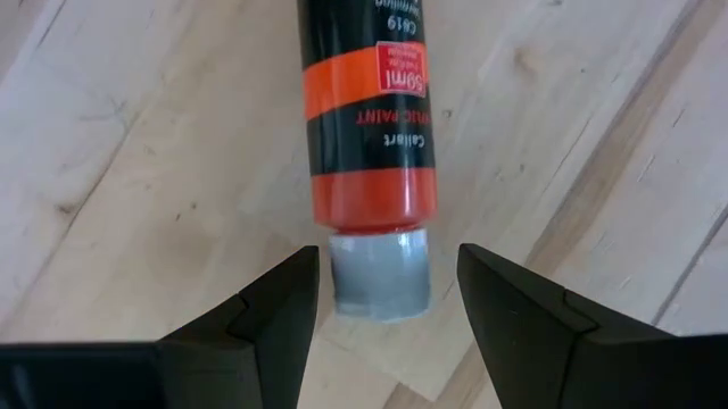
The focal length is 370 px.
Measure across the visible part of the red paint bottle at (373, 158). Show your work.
Real span ~ 3.2 cm
Edge pixels: (310, 163), (434, 154)
Span in pixels = sqrt((434 - 310)**2 + (163 - 154)**2) = 124 px
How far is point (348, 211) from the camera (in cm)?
9.2
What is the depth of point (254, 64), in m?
0.120
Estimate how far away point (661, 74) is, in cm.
11.6
